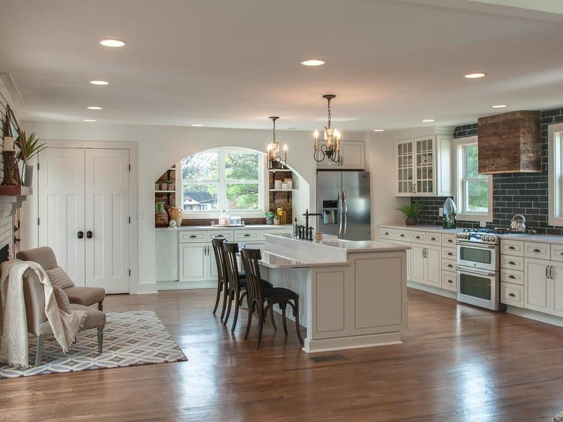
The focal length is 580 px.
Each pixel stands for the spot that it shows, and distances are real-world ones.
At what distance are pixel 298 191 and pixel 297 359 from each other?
4.84 m

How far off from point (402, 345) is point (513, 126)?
10.7ft

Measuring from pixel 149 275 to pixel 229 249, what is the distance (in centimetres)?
287

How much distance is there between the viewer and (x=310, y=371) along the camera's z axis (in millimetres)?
4582

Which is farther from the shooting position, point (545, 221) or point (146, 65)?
point (545, 221)

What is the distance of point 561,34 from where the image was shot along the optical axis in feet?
11.7

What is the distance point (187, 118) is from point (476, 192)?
420 centimetres

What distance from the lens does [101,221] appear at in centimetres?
818

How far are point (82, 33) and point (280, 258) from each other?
288 centimetres

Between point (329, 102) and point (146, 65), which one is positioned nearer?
point (146, 65)

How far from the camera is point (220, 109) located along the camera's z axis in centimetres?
673

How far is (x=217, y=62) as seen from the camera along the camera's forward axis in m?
4.32

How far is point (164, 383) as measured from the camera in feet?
14.2

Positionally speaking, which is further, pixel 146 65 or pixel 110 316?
pixel 110 316

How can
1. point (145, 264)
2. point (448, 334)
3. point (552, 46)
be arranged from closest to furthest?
1. point (552, 46)
2. point (448, 334)
3. point (145, 264)

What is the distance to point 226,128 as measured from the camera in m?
8.72

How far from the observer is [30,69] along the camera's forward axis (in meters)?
4.60

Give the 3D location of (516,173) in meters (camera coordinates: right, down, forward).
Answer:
(3.02, -0.48, 7.38)

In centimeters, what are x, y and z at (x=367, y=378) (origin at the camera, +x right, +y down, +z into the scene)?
(66, 127, 440)

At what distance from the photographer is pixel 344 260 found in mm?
5216

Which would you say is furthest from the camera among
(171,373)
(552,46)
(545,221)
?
(545,221)

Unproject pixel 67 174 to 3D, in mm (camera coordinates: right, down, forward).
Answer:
(-2957, -510, 8076)

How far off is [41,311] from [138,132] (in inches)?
160
